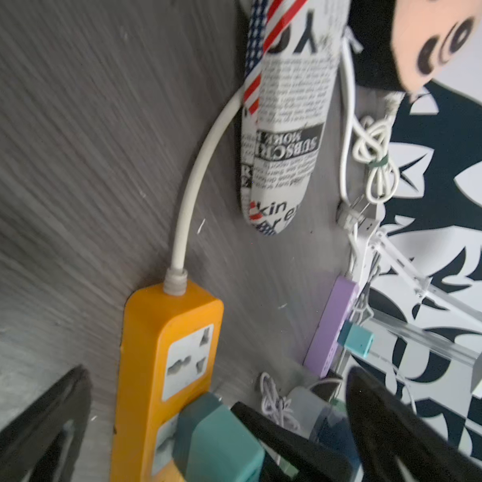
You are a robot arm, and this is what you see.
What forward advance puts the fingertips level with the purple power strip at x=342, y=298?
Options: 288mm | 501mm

288mm

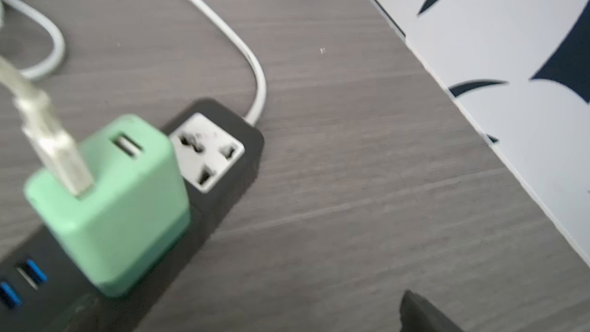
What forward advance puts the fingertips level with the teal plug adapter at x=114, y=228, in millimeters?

12mm

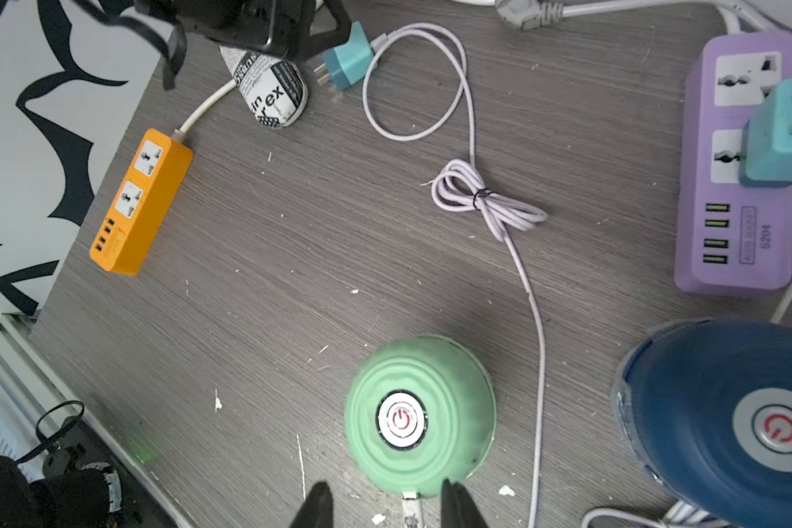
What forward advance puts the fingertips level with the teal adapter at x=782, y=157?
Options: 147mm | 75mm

147mm

